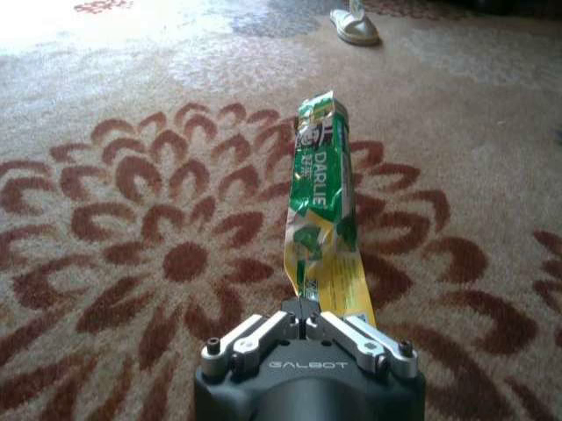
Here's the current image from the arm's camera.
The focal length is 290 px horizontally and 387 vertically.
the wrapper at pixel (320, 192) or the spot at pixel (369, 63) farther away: the spot at pixel (369, 63)
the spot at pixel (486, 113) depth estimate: 473 mm
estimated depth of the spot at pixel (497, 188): 339 mm
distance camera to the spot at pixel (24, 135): 409 mm
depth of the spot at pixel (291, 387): 104 mm
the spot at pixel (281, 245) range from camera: 277 mm
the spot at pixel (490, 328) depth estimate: 220 mm
